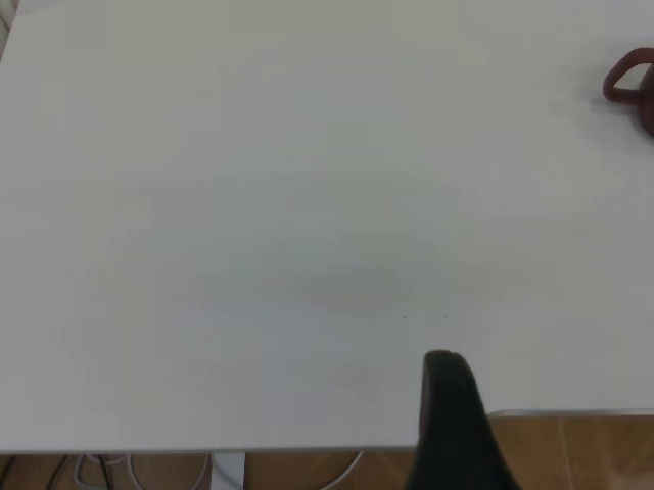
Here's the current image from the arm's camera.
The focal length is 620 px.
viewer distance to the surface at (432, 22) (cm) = 64
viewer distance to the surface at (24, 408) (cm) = 48
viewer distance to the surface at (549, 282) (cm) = 51
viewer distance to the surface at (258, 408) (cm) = 47
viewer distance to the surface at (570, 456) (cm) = 131
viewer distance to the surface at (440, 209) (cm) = 55
